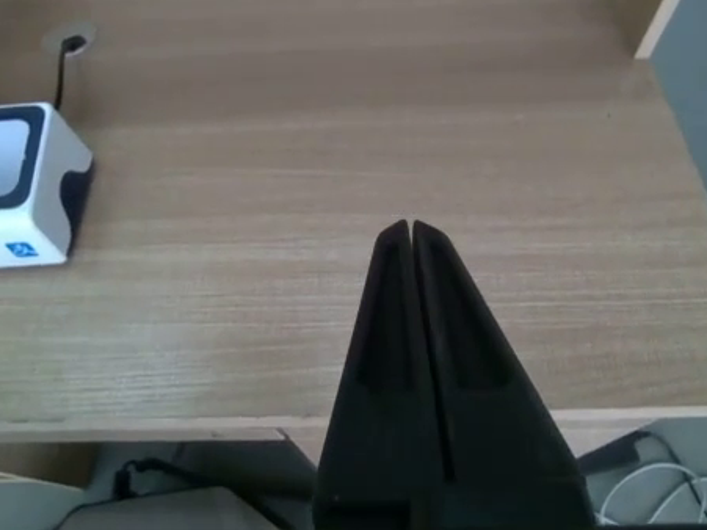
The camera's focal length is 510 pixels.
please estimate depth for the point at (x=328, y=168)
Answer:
Roughly 42.8 cm from the viewpoint.
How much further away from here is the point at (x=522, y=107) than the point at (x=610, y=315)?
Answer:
10.4 cm more distance.
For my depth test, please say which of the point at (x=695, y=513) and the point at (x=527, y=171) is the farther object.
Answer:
The farther one is the point at (x=695, y=513).
